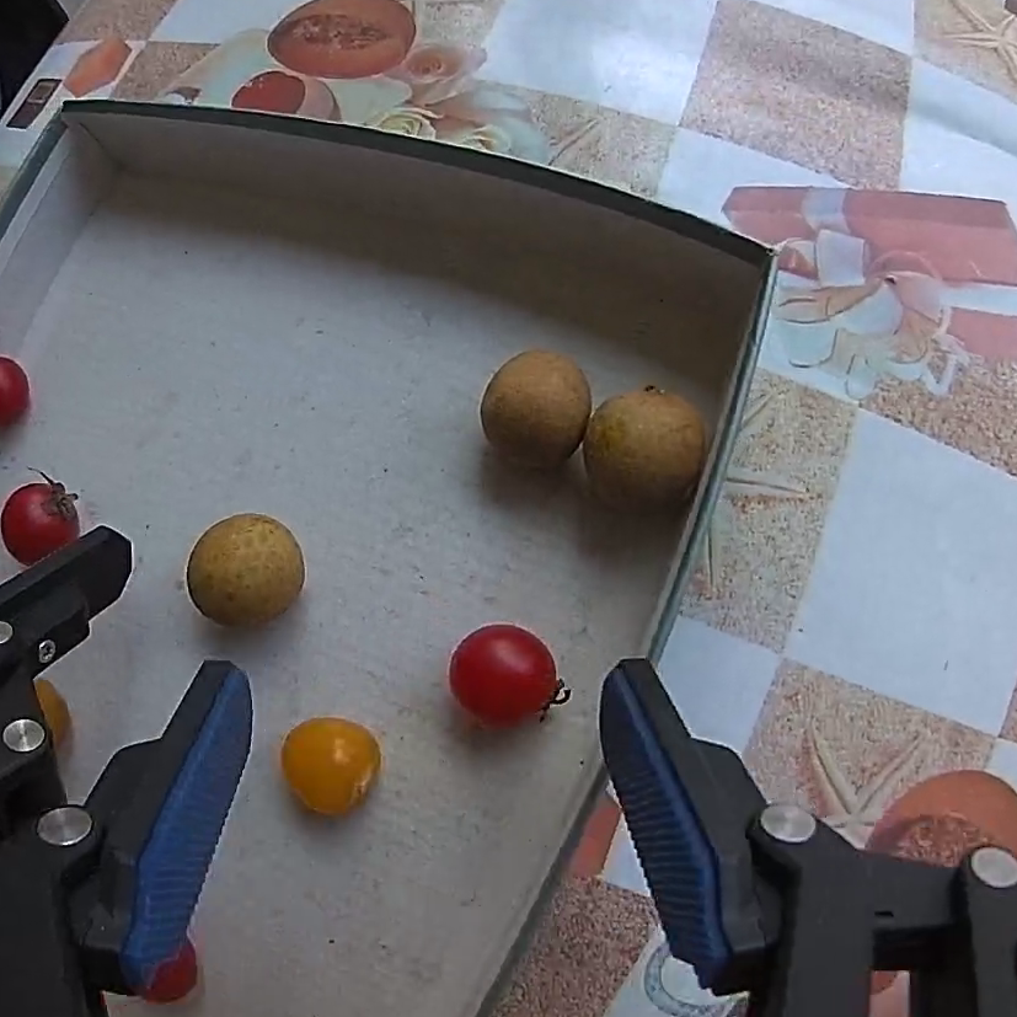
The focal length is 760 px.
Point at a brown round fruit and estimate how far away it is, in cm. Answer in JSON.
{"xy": [642, 438], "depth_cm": 14.8}
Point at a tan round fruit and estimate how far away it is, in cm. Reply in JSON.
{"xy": [246, 566], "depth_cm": 16.0}
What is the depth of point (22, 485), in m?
0.187
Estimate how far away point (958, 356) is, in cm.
15.9
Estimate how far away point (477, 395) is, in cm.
18.1
